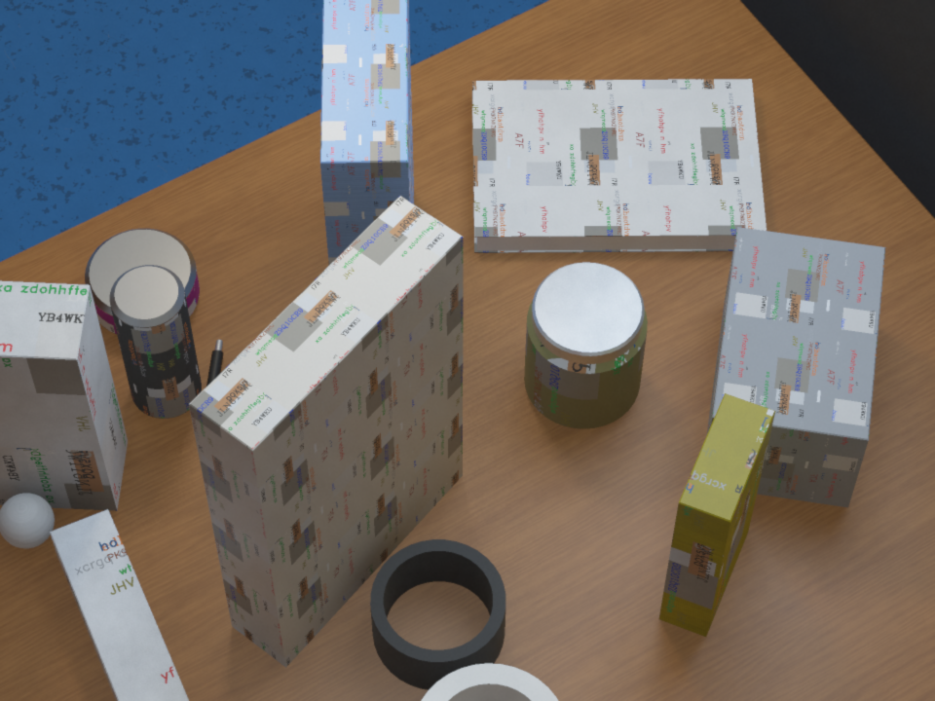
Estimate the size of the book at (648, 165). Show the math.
True size ≈ 22.6 cm
Endpoints: (474, 166), (759, 165)
Size in the image = √((759 - 474)² + (166 - 165)²) = 285 px
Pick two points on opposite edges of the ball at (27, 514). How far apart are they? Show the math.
True size ≈ 3.8 cm
Endpoints: (27, 494), (27, 547)
Size in the image = 547 - 494 = 53 px
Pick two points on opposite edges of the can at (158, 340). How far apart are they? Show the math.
True size ≈ 5.2 cm
Endpoints: (121, 349), (192, 333)
Size in the image = √((192 - 121)² + (349 - 333)²) = 73 px
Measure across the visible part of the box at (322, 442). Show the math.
True size ≈ 24.2 cm
Endpoints: (218, 557), (462, 291)
Size in the image = √((462 - 218)² + (557 - 291)²) = 361 px
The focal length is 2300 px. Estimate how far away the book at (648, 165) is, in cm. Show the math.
Distance from the camera = focal length · true size / size in the image = 2300 · 22.6 / 285 = 182.4 cm
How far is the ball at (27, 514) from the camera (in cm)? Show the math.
Distance from the camera = focal length · true size / size in the image = 2300 · 3.8 / 53 = 164.9 cm
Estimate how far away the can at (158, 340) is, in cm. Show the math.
Distance from the camera = focal length · true size / size in the image = 2300 · 5.2 / 73 = 163.8 cm
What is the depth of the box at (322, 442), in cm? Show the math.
Distance from the camera = focal length · true size / size in the image = 2300 · 24.2 / 361 = 154.2 cm
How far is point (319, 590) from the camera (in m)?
1.579
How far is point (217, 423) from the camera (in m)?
1.361
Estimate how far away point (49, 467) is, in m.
1.626
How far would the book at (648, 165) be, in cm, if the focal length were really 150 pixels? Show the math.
Distance from the camera = focal length · true size / size in the image = 150 · 22.6 / 285 = 11.9 cm
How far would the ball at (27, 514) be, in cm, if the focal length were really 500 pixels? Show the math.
Distance from the camera = focal length · true size / size in the image = 500 · 3.8 / 53 = 35.8 cm
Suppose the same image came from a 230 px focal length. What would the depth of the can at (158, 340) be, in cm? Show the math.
Distance from the camera = focal length · true size / size in the image = 230 · 5.2 / 73 = 16.4 cm
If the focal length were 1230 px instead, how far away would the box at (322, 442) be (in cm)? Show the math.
Distance from the camera = focal length · true size / size in the image = 1230 · 24.2 / 361 = 82.5 cm
